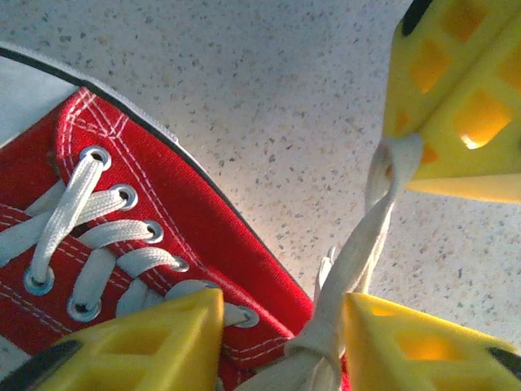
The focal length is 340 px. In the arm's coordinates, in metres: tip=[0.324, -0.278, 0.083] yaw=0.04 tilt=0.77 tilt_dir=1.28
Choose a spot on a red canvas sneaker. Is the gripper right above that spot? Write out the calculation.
Red canvas sneaker: at (116, 226)
Going straight down, the gripper lands at: (268, 305)
Error right in the image ≈ -0.049 m
Error up in the image ≈ 0.024 m
Image right, in the arm's axes = (cos(yaw), sin(yaw)) = (cos(0.04), sin(0.04)) = (0.999, 0.040)
Image up, in the arm's axes = (-sin(yaw), cos(yaw)) = (-0.040, 0.999)
Move = error right · image right + error up · image up = -0.049 · (0.999, 0.040) + 0.024 · (-0.040, 0.999) = (-0.050, 0.022) m
Goal = tip + move = (0.324, -0.278) + (-0.050, 0.022) = (0.274, -0.256) m
Distance to move = √((-0.050)² + 0.022²) = 0.055 m
Lined up (within 0.02 m)? 0.055 ≥ 0.02, so no
